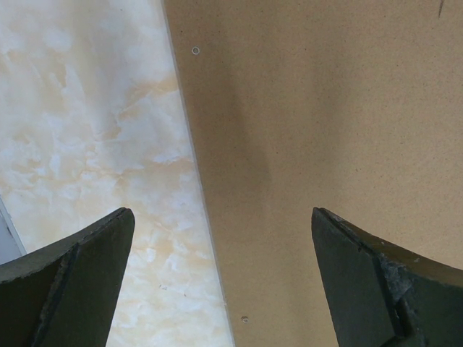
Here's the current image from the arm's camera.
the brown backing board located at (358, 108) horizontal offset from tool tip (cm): 7.6 to the right
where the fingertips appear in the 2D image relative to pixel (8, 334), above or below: above
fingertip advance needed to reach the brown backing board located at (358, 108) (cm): 5.8
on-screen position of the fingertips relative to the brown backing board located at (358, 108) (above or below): below
